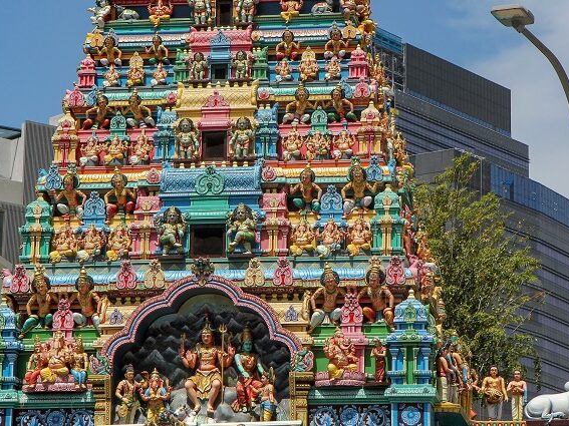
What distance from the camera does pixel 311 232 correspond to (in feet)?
185

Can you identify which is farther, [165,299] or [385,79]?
[385,79]

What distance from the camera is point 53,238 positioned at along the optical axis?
5748 cm

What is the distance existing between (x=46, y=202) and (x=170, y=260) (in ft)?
14.8

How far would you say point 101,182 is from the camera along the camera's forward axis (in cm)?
5817

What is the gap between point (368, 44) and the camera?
201 ft

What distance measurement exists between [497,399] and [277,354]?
7.08 metres

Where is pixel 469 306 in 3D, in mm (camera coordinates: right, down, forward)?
(7175, 3628, 75431)

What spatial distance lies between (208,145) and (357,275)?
6.75 metres

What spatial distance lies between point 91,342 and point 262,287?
5223 millimetres

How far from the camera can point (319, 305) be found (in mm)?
55349

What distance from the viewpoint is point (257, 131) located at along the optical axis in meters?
58.4

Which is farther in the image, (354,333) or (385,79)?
(385,79)

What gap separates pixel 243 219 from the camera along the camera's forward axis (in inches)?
2210

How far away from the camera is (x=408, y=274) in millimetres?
55407

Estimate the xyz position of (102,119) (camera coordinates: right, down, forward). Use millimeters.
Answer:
(-5614, -2885, 59732)

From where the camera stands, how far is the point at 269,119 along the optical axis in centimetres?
5869

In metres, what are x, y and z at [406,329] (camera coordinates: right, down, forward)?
(3.40, 3.24, 53.93)

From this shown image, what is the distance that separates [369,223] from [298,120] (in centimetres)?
453

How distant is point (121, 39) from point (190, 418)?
13.8 m
